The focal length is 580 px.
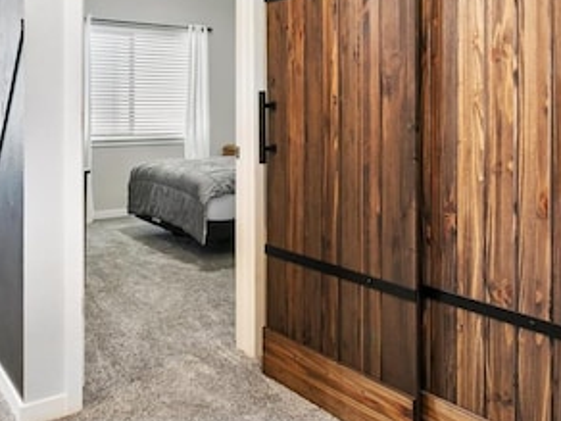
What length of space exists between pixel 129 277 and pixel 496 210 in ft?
9.79

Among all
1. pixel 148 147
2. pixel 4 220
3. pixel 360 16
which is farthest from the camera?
pixel 148 147

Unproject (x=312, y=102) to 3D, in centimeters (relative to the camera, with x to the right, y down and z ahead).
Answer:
(13, -43, 227)

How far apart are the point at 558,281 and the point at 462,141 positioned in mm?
495

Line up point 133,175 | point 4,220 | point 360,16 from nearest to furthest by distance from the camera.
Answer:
point 360,16, point 4,220, point 133,175

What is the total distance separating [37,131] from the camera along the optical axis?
2.16m

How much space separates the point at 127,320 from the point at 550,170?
2470mm

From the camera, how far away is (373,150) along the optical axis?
2035 mm

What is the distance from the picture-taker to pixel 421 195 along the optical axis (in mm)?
1946

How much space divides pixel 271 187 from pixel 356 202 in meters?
0.51

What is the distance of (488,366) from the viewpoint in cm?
184

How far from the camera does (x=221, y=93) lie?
22.6ft

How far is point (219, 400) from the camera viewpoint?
2.45 metres

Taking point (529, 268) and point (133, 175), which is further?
point (133, 175)

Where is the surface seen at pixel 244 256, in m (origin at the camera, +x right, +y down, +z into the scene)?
(-0.17, 0.21, 2.83)

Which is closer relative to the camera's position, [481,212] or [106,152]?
[481,212]

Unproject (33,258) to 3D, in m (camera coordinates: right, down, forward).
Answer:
(-0.92, 0.17, 2.23)

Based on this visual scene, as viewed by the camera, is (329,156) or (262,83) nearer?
(329,156)

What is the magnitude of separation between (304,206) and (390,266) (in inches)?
19.2

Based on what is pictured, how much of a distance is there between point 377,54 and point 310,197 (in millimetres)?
653

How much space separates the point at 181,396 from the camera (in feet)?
8.14

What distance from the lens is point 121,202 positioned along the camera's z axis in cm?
653

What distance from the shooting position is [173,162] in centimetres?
529
